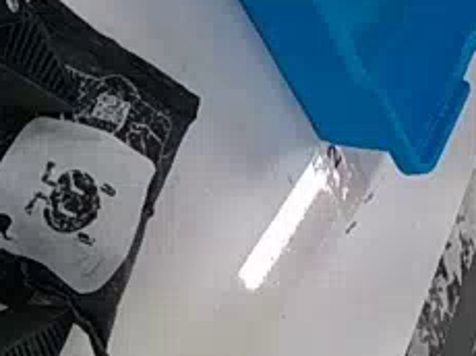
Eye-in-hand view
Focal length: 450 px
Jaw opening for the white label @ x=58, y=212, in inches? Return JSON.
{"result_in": 2.2}
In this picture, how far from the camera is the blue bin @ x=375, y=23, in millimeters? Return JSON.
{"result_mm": 391}
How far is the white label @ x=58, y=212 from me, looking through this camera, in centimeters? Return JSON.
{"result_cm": 17.1}
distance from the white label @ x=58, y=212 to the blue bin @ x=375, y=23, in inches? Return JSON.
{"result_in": 13.1}
